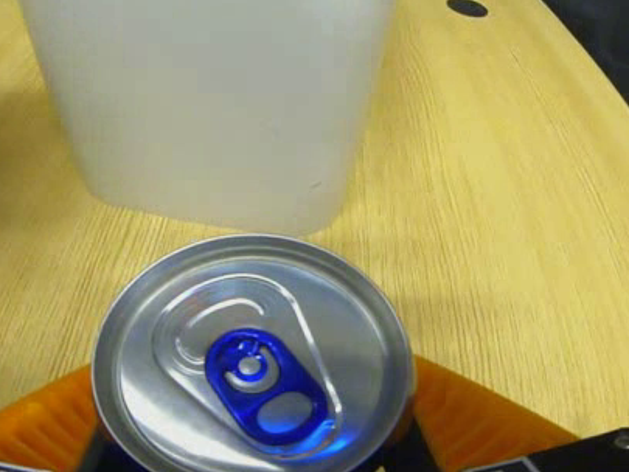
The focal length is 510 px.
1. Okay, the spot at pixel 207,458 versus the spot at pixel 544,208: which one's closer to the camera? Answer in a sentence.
Between the spot at pixel 544,208 and the spot at pixel 207,458, the nearer to the camera turns out to be the spot at pixel 207,458.
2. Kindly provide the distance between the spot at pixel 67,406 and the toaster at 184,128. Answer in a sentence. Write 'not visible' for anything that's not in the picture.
not visible
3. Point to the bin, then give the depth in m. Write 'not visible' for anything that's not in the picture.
208,38, 0.178 metres
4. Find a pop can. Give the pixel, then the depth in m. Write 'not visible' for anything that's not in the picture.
255,371, 0.111 metres
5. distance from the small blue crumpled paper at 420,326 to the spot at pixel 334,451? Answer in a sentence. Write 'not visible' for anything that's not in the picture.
not visible
